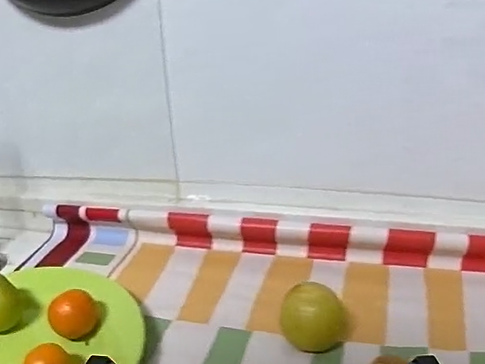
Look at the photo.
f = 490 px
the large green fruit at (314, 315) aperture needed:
4.8 cm
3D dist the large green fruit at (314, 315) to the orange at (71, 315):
18.2 cm
